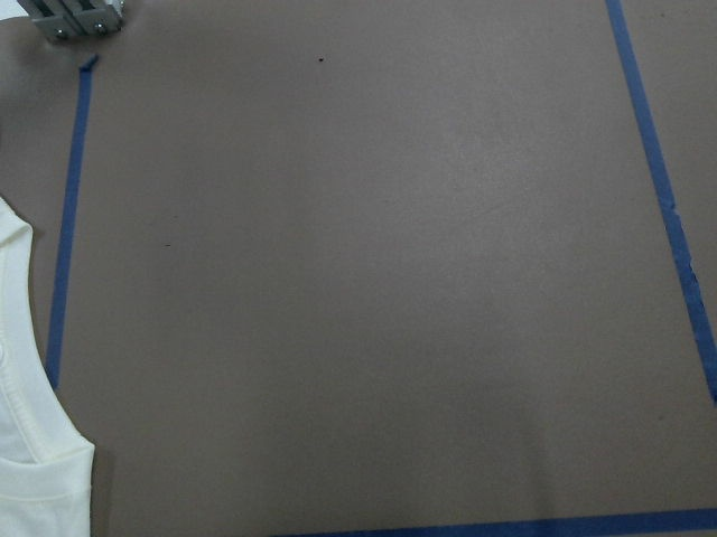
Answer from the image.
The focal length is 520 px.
Query: Give the 3D distance separating the point at 546,200 and the point at 147,450. I need it in cm. Format: JSON
Result: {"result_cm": 29.0}
Query: Give the 3D distance separating the point at 331,518 and the point at 261,94. I need it in cm. Format: JSON
Result: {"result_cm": 29.1}
Query: Give the 3D distance separating the point at 612,60 and the point at 334,376. I need it in cm. Format: JSON
Result: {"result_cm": 28.9}
Query: Tell me how far into the scene the point at 261,94 sits, measured from the camera. I need it in cm. Format: JSON
Result: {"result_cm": 38.5}
